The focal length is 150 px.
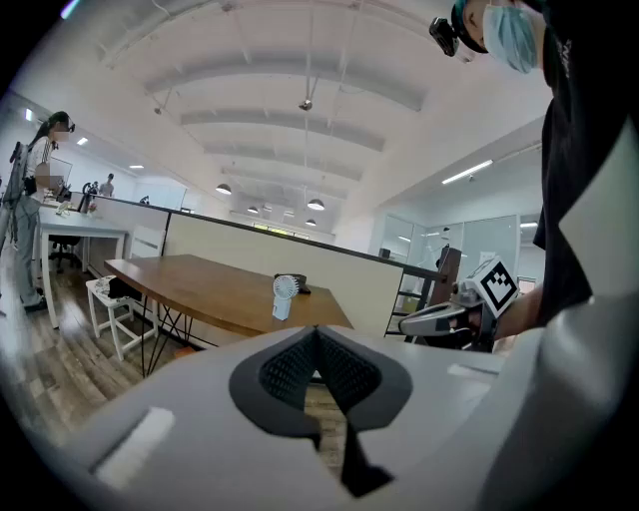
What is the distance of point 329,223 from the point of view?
5.815 metres

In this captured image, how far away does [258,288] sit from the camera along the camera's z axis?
2.093 feet

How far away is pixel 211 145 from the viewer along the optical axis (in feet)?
11.069

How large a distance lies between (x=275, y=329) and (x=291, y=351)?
1.114ft

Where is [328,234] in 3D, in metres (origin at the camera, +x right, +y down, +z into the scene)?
(0.387, -0.791, 5.807)

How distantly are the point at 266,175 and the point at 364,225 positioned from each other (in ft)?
12.804

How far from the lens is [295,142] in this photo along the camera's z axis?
11.099 ft

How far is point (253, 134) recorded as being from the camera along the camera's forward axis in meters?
3.136

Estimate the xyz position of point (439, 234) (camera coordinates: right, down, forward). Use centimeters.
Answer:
(325.7, -54.8, 341.4)

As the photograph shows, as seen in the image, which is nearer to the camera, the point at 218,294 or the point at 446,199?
the point at 218,294

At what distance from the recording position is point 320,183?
16.250ft

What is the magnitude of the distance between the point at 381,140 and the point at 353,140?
652 mm

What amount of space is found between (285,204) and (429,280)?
5540 millimetres

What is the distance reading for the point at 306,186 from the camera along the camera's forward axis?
5.268 metres

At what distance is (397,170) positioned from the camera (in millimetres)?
2362

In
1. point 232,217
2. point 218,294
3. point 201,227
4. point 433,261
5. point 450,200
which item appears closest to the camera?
point 218,294

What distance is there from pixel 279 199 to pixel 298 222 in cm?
121.3

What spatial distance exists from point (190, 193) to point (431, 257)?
7.945m

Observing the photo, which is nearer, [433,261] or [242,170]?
[433,261]

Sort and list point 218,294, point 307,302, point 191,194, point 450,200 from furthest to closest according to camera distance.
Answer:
point 191,194
point 450,200
point 307,302
point 218,294

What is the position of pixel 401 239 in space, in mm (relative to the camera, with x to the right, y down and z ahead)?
(2316, -428, 3894)

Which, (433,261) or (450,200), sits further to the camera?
(433,261)

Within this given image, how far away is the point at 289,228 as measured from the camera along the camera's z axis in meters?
5.655
